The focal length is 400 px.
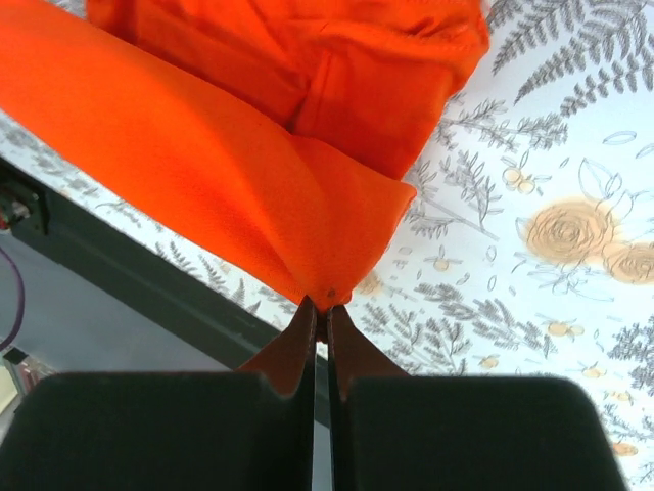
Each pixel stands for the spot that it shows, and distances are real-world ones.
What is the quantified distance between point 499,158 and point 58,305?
0.58 metres

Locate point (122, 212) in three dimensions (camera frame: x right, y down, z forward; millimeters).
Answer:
(-186, -34, 362)

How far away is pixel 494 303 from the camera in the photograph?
27.4 cm

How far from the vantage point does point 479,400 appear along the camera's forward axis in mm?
33

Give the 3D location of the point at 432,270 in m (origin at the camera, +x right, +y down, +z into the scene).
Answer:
(0.072, 0.014, 0.275)

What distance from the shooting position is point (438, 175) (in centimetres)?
23.2

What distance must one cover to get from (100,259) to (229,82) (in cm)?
29.6

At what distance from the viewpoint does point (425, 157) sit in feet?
0.75

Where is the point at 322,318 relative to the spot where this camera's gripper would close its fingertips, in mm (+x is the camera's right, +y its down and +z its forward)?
(0, 2, -27)

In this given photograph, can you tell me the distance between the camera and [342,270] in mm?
137

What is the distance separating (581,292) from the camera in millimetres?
244

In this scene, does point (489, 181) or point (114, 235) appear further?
point (114, 235)

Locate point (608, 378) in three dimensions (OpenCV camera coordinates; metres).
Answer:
(0.197, 0.090, 0.277)

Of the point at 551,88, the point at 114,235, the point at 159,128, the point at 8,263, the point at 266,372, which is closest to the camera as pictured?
the point at 266,372

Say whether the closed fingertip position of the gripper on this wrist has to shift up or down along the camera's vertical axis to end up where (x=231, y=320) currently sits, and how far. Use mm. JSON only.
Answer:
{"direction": "down", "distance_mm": 52}

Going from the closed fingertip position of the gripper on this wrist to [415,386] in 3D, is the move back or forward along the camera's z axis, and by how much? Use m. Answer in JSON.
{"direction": "back", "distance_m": 0.116}

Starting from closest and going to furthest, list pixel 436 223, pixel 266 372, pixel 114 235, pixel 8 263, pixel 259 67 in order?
pixel 266 372 < pixel 259 67 < pixel 436 223 < pixel 114 235 < pixel 8 263

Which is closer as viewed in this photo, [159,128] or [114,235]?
[159,128]

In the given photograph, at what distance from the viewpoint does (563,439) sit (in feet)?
0.10

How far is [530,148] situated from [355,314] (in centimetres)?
18.4

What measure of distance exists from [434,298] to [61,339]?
601mm

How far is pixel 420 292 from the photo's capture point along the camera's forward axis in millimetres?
291

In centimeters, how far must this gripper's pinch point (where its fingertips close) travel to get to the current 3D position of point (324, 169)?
5.2

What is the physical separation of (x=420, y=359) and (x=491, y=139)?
7.74 inches

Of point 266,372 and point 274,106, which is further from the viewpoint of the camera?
point 274,106

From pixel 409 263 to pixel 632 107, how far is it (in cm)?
14.8

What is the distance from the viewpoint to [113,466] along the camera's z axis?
30mm
